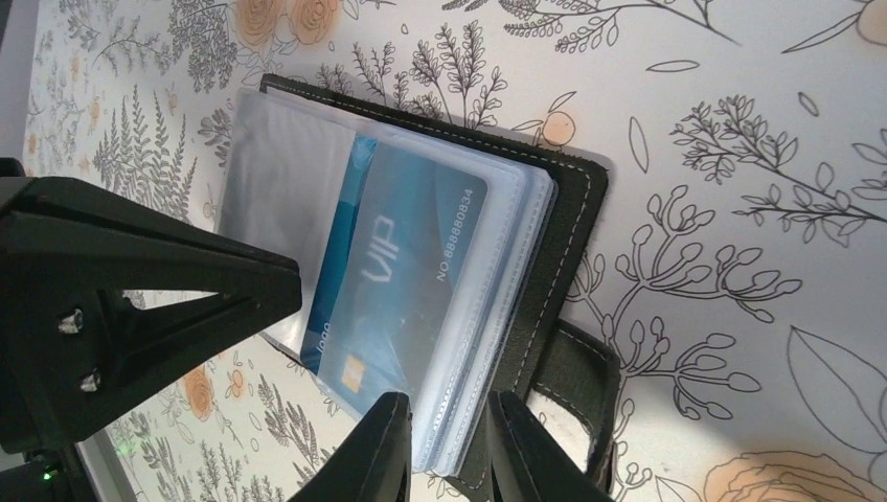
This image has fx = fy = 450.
### What distance is the blue VIP card @ (402, 235) from the camera at?
5.3 inches

### In the camera on the hand, the blue VIP card @ (402, 235) is how much up or down from the gripper center line?
up by 0.7 inches

### How big is the sideways gap from the hand to the blue VIP card @ (402, 235), and which way?
left by 0.6 inches

